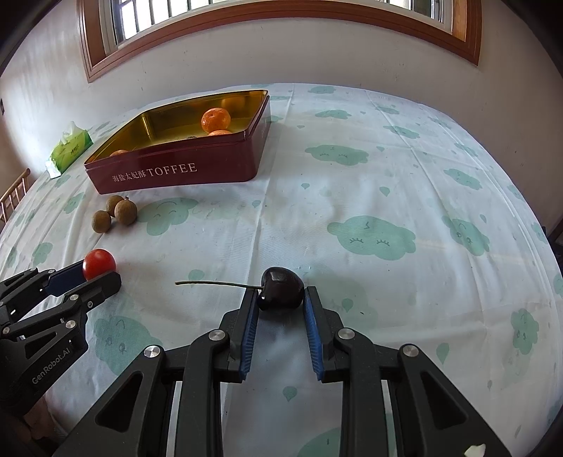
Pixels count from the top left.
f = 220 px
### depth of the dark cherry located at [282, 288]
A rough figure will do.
0.11 m

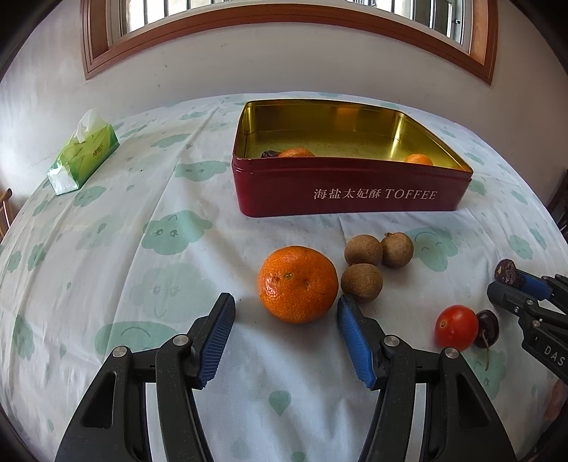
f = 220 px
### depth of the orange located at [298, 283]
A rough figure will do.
0.10 m

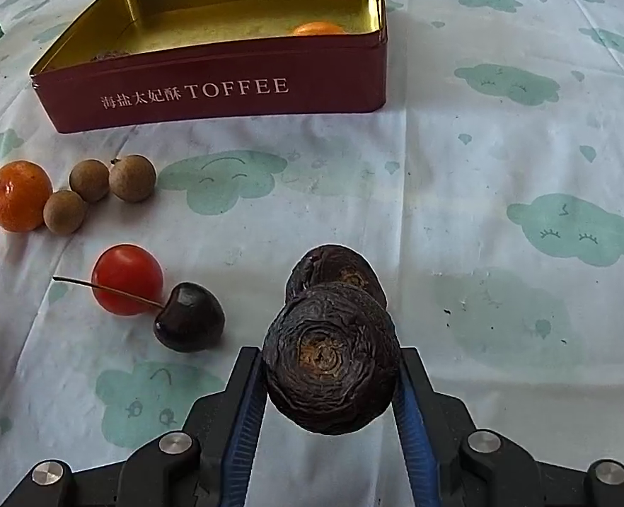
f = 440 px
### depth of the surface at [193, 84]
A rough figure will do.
0.23 m

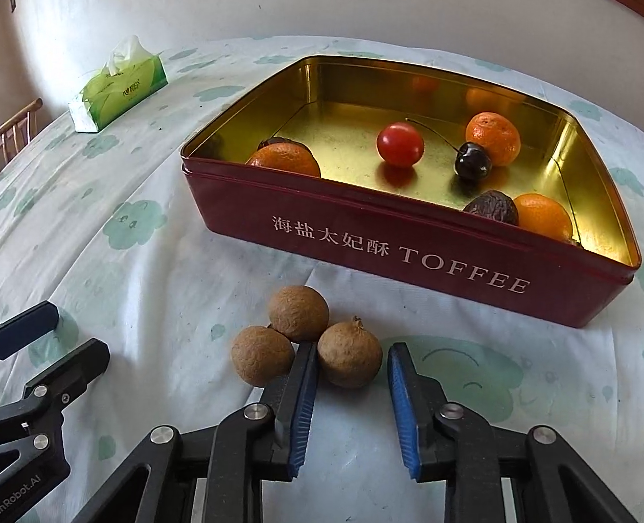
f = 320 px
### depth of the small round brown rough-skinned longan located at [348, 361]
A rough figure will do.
0.11 m

